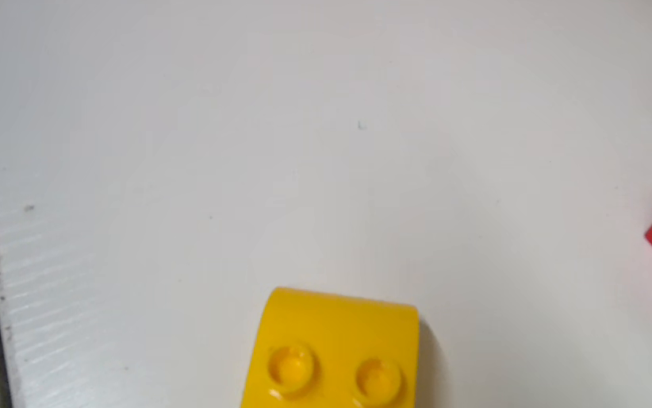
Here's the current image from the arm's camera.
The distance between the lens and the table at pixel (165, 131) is 0.159 m.
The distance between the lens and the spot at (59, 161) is 0.153 m.
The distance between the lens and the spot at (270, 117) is 0.162 m.
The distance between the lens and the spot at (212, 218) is 0.141 m.
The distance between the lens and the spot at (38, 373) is 0.119 m.
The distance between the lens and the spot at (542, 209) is 0.143 m.
